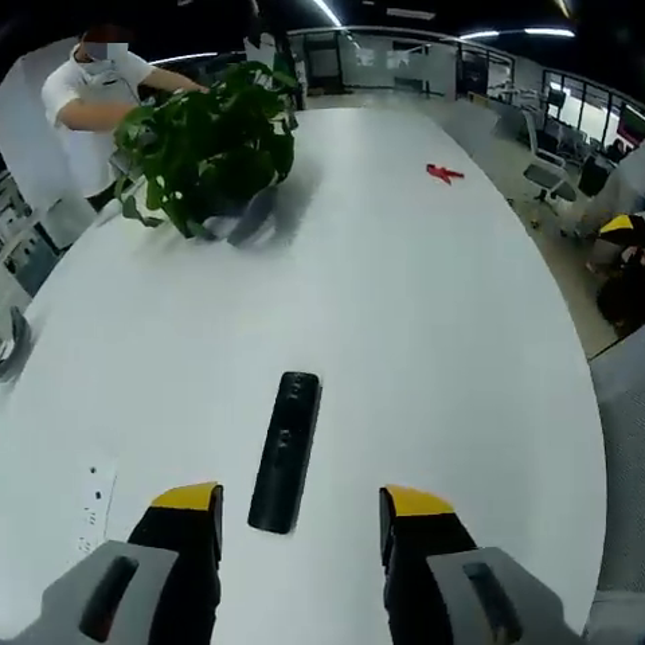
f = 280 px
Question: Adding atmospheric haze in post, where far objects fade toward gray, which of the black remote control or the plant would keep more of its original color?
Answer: The black remote control

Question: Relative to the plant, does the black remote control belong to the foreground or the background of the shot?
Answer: The foreground

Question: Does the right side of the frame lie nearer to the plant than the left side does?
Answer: No

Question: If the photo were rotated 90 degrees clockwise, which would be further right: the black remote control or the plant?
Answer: The plant

